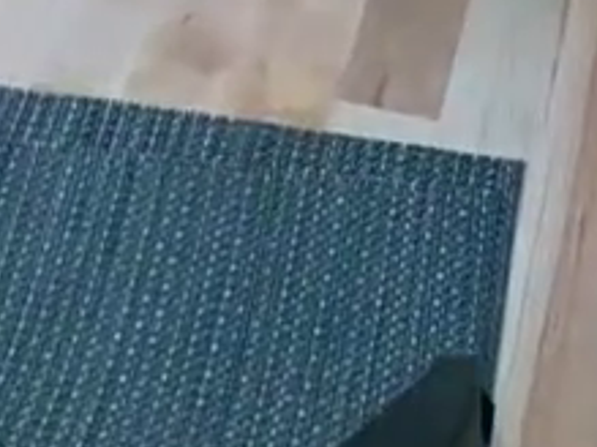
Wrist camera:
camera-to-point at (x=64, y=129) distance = 0.384 metres.
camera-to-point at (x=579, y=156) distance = 0.346 metres.
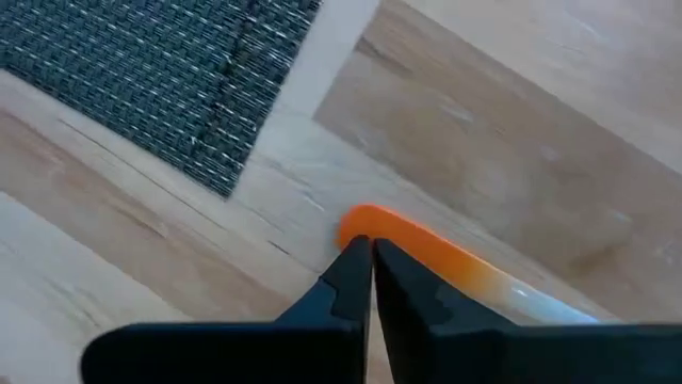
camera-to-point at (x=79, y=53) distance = 0.118 metres.
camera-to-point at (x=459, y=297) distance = 0.068 metres.
